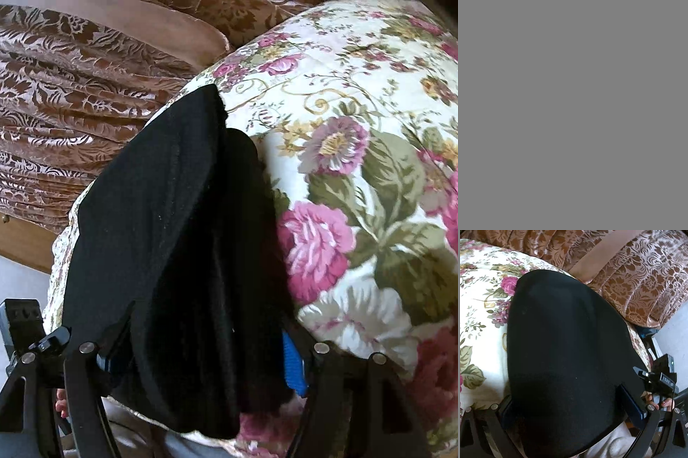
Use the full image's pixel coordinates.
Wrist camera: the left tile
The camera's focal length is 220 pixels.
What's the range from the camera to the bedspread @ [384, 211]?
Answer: Depth: 90 mm.
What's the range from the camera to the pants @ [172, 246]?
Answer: Depth: 91 mm.
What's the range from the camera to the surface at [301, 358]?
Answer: Depth: 68 mm.
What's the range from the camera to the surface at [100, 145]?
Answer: Depth: 545 mm.
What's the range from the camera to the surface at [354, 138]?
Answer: Depth: 121 mm.
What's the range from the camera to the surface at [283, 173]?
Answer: Depth: 147 mm.
